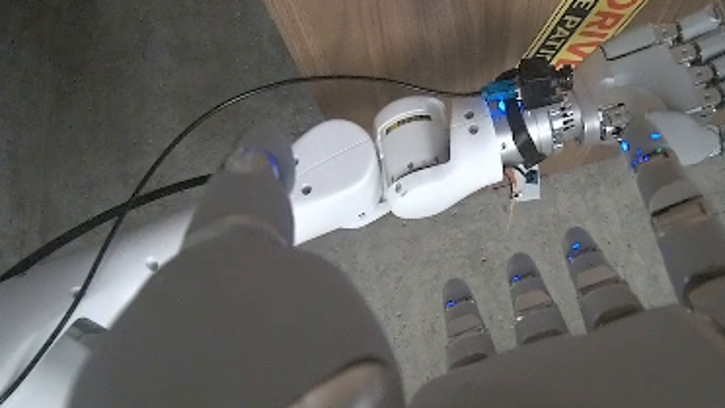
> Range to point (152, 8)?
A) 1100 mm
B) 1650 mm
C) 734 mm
A) 1100 mm
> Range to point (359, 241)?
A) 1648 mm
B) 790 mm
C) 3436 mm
B) 790 mm
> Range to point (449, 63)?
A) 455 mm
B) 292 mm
A) 455 mm
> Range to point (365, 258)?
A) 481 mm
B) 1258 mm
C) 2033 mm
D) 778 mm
D) 778 mm
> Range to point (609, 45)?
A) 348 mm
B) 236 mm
A) 348 mm
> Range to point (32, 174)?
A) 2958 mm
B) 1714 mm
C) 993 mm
C) 993 mm
